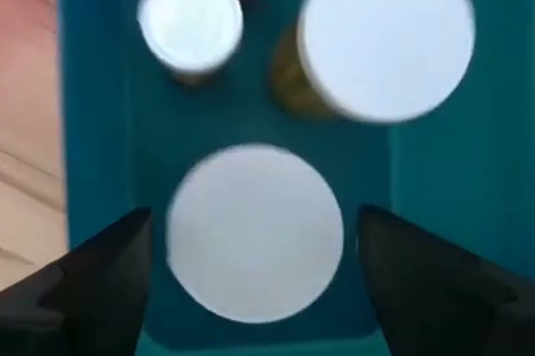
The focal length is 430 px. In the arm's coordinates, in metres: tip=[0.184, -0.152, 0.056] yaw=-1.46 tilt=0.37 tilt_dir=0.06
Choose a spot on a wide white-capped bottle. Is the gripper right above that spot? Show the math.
Wide white-capped bottle: pixel (254, 230)
Spot straight below the gripper: (247, 217)
Error right in the picture ≈ 0.002 m
Error up in the picture ≈ -0.003 m
Picture right, in the arm's axes = (cos(yaw), sin(yaw)) = (cos(-1.46), sin(-1.46)) = (0.111, -0.994)
Picture up, in the arm's axes = (-sin(yaw), cos(yaw)) = (0.994, 0.111)
Move = error right · picture right + error up · picture up = 0.002 · (0.111, -0.994) + (-0.003) · (0.994, 0.111) = (-0.003, -0.002) m
Goal = tip + move = (0.184, -0.152) + (-0.003, -0.002) = (0.181, -0.154) m
Distance to move = √((-0.003)² + (-0.002)²) = 0.004 m
Lined up (within 0.02 m)? 0.004 < 0.02, so yes
